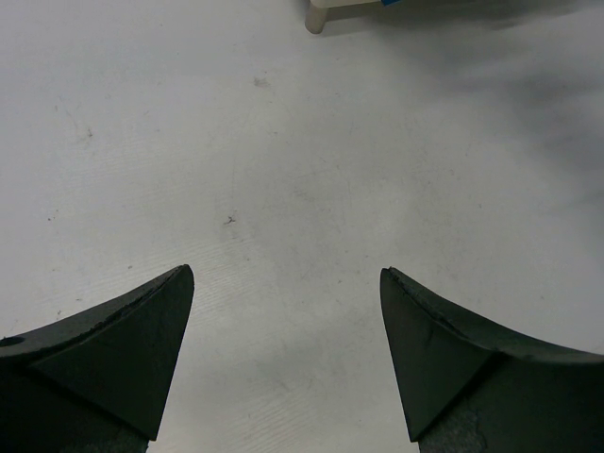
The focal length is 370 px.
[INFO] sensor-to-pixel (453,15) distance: 524 mm
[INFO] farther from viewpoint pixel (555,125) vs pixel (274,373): Pixel (555,125)
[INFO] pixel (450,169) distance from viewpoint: 458 mm
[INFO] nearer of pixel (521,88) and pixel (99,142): Pixel (99,142)
